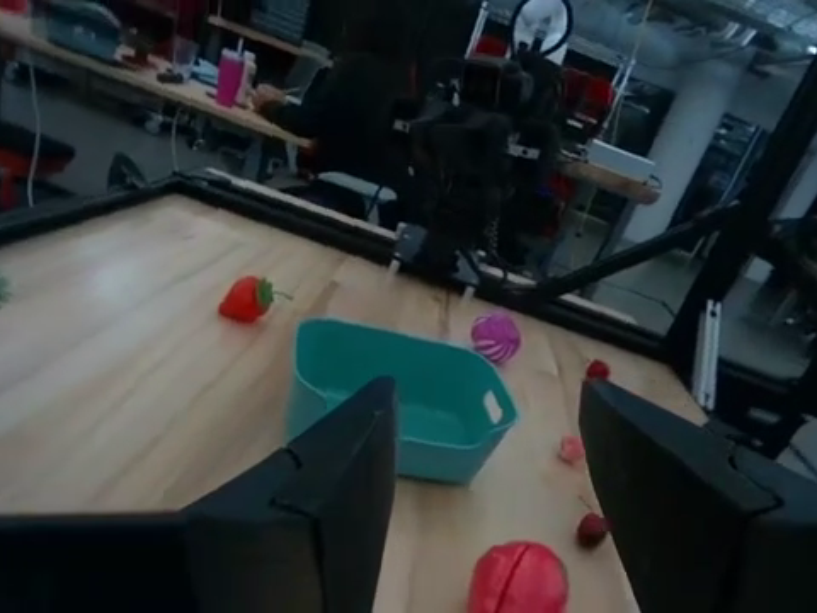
If the end effector should aim straight at the red strawberry-like toy at pixel <521, 576>, what in-plane move is needed in centimeters?
Answer:
right by 3.0 cm / down by 16.1 cm
The red strawberry-like toy at pixel <521, 576>: how far in front of the fingers, along the direction the hand points in centimeters?
Answer:
~11.5 cm
